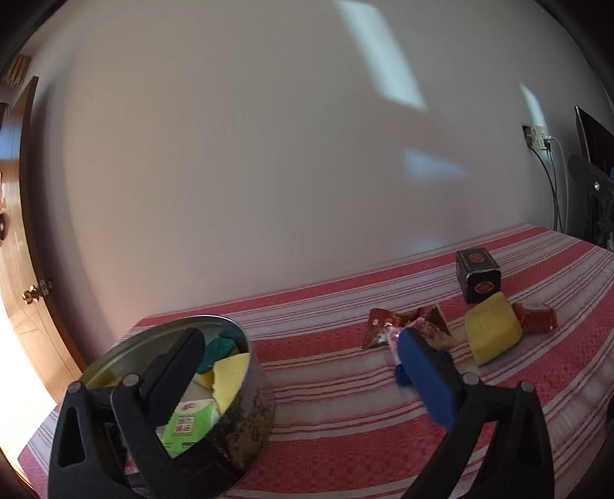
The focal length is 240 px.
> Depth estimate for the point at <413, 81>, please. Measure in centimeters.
38.0
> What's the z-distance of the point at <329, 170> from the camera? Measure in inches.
17.8
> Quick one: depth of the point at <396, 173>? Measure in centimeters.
44.8
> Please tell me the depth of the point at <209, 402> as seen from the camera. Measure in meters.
0.184
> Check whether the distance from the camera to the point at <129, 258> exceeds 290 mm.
yes
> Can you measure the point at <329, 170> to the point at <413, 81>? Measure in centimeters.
32.0
